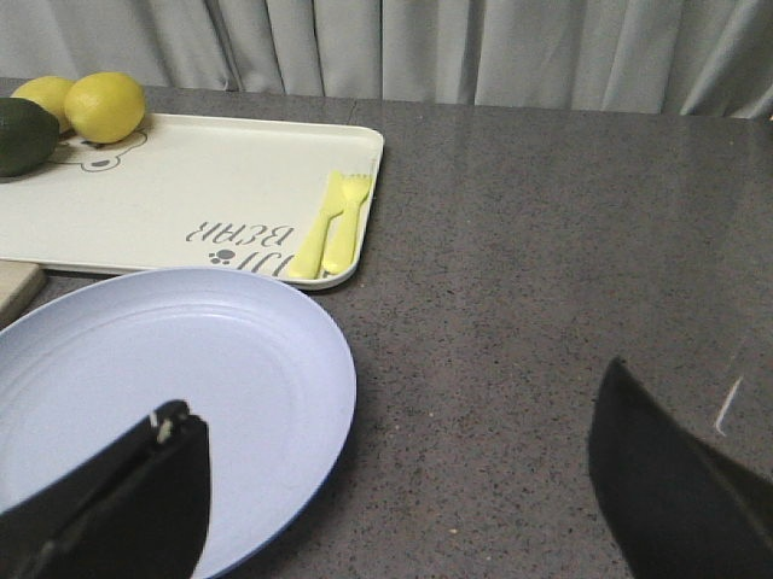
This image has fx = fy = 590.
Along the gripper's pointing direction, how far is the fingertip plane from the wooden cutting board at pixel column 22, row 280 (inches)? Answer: approximately 11.6 in
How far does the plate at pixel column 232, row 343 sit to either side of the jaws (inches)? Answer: 4.1 in to the left
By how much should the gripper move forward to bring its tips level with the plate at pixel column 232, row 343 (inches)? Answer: approximately 9.9 in
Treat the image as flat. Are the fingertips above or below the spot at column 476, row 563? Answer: above
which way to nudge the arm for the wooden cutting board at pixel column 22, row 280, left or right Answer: left
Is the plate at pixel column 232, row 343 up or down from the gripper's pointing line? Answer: down
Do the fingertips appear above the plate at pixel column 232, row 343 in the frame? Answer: no
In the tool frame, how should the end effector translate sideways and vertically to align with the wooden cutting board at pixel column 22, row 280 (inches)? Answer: 10.2 in to the left, 3.2 in down
